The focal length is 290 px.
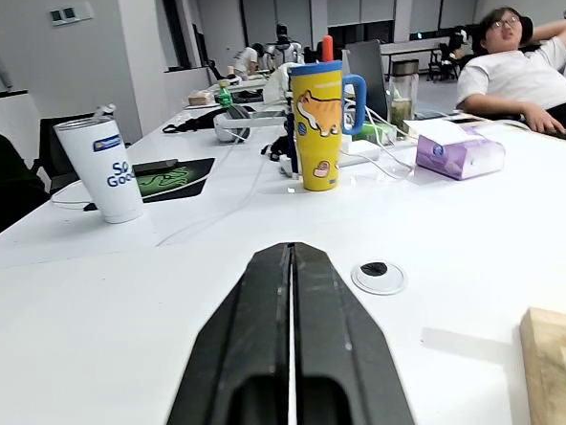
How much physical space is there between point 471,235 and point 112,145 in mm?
530

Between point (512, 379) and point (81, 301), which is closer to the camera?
point (512, 379)

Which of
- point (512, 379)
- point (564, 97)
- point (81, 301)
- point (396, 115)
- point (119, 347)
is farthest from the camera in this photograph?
point (564, 97)

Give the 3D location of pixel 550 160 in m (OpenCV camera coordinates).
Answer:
(0.493, -0.096, 0.533)

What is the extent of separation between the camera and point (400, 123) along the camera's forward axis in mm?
756

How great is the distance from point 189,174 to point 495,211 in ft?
2.010

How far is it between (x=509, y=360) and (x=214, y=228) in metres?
0.377

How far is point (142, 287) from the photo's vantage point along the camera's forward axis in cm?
33.8

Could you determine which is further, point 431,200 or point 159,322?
point 431,200

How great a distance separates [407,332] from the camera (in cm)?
23.8

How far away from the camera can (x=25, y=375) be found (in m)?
0.245

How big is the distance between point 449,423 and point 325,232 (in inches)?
10.06

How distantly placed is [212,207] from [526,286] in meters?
0.448

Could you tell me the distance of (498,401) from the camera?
0.180m

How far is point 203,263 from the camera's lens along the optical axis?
36.7 cm

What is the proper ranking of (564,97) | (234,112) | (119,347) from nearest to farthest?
(119,347) → (234,112) → (564,97)

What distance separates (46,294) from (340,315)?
0.421 m

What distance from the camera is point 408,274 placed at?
11.97 inches

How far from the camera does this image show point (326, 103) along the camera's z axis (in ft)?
1.533

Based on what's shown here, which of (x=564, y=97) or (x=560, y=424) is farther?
(x=564, y=97)

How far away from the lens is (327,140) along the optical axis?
0.493 m

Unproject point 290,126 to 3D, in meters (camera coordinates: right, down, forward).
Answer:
(0.013, -0.153, 0.531)

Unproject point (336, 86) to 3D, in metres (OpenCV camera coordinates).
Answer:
(0.083, -0.195, 0.465)
